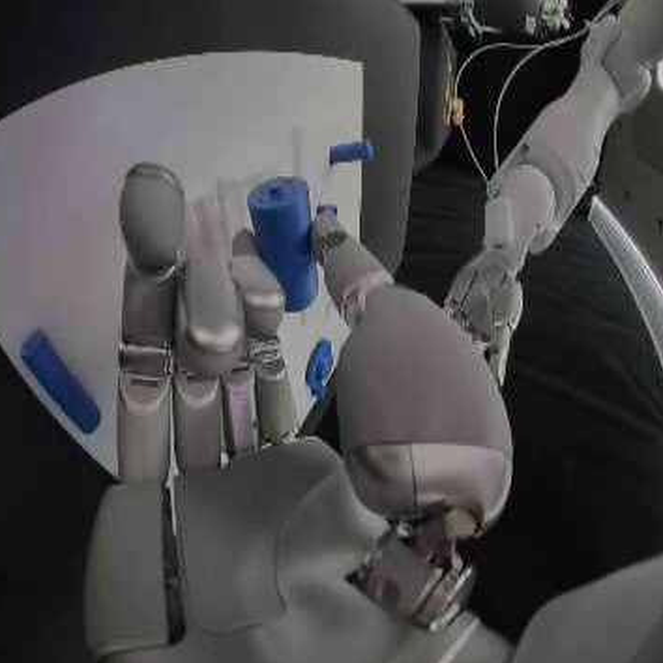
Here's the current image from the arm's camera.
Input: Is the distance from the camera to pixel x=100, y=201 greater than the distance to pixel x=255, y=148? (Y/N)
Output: N
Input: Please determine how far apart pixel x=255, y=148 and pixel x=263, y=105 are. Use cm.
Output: 2.8cm
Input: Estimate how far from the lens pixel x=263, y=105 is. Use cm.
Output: 14.7cm
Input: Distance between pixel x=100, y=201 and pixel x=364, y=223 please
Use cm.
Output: 38.5cm
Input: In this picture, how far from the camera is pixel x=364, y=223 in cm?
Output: 41.2cm
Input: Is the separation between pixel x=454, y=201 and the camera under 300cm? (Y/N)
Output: Y
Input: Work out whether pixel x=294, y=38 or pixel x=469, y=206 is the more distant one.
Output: pixel x=469, y=206
